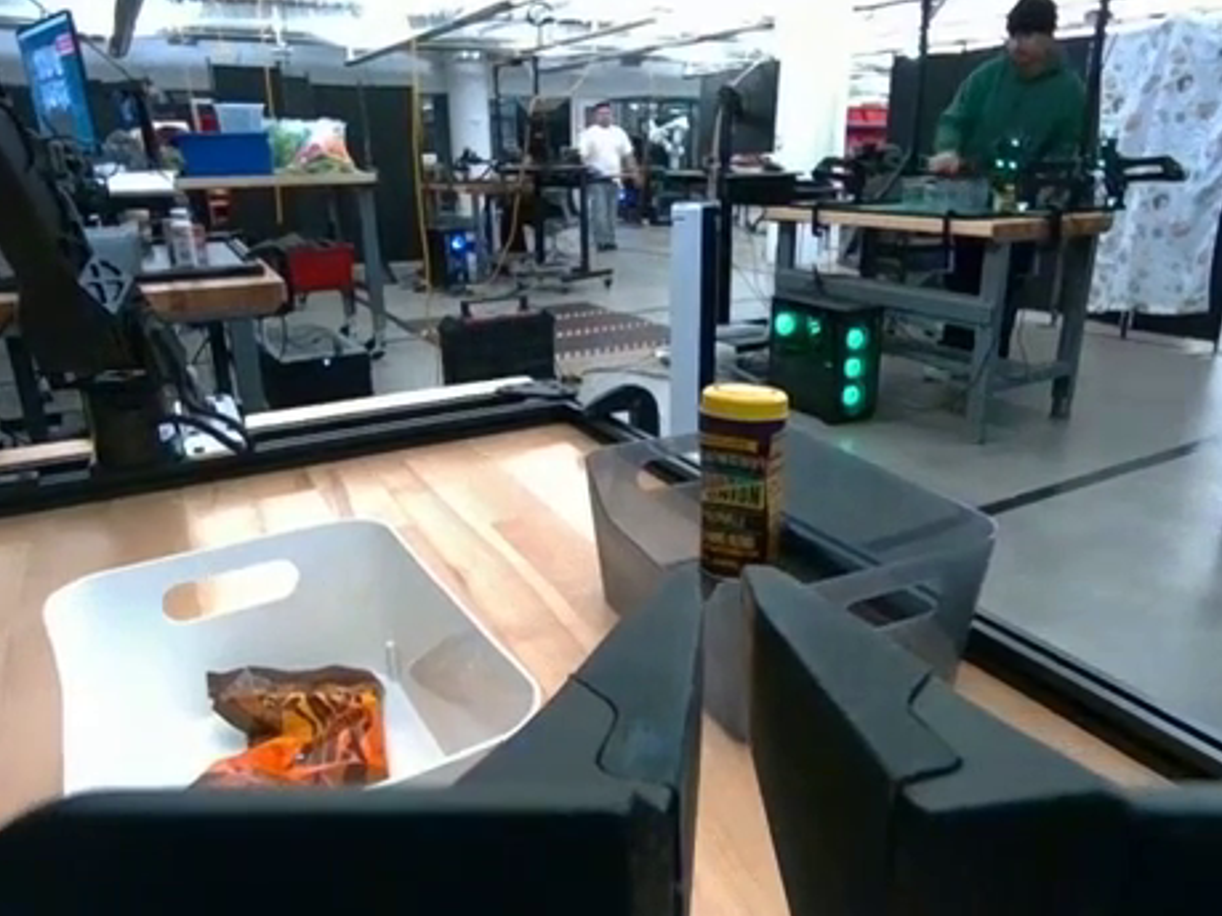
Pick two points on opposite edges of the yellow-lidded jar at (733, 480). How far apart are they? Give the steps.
Actual span ≈ 4.6 cm
Edges: (704, 480), (781, 480)
Apparent span = 781 − 704 = 77 px
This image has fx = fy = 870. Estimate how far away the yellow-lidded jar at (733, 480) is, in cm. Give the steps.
Distance = focal length × actual span / apparent span = 870 × 4.6 / 77 = 52.0 cm
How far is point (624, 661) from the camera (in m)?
0.077
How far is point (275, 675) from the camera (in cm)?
38.9
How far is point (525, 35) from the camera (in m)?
5.009
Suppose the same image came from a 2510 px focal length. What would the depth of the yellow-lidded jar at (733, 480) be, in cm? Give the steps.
Distance = focal length × actual span / apparent span = 2510 × 4.6 / 77 = 149.9 cm
